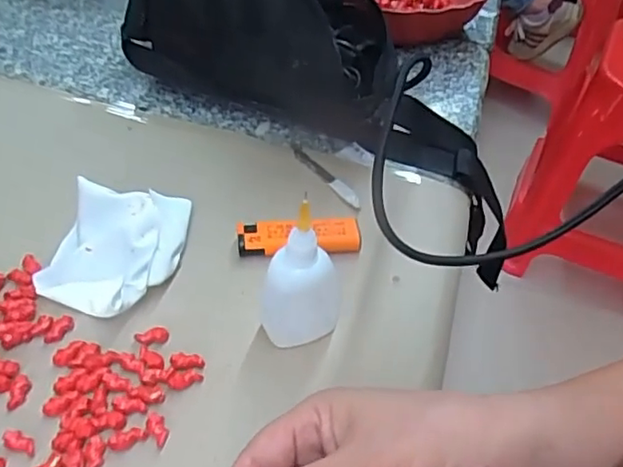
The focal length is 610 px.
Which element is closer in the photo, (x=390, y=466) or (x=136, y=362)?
(x=390, y=466)

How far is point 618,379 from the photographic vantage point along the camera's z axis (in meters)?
0.306

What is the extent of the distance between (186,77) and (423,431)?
1.257ft

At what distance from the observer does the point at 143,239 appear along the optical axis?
38.1 centimetres

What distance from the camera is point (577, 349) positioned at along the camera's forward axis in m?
1.392

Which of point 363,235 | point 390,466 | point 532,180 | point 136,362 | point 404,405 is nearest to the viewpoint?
point 390,466

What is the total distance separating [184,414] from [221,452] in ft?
0.094

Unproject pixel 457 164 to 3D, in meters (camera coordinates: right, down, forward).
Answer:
(0.114, -0.054, 0.470)

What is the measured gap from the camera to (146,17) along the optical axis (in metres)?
0.522

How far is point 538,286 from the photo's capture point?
1.375 metres

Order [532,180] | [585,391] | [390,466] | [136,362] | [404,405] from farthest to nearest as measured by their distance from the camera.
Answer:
[532,180] → [136,362] → [585,391] → [404,405] → [390,466]

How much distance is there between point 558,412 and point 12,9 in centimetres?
61.7

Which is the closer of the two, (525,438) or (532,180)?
(525,438)

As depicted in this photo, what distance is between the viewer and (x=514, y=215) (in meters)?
1.414

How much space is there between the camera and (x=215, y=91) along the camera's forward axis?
519 mm

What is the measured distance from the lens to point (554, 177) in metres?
1.312

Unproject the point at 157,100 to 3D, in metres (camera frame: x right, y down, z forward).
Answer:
(-0.128, -0.112, 0.525)

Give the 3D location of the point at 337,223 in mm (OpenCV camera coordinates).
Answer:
(18, -7, 412)

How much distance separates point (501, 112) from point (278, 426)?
5.629 feet

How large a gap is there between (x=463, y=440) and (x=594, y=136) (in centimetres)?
112.0

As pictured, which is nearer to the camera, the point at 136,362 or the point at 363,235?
the point at 136,362

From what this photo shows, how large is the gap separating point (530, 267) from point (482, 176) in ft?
3.197

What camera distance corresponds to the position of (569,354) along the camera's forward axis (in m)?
1.397
